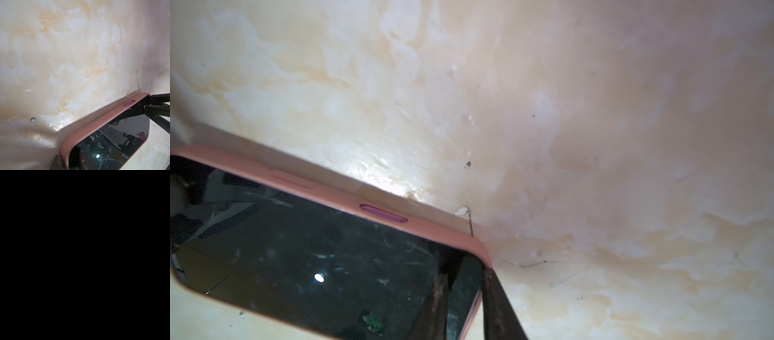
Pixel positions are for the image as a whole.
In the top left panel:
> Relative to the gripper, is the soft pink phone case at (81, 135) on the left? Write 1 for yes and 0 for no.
0
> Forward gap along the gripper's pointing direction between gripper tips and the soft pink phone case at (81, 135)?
about 1.2 centimetres
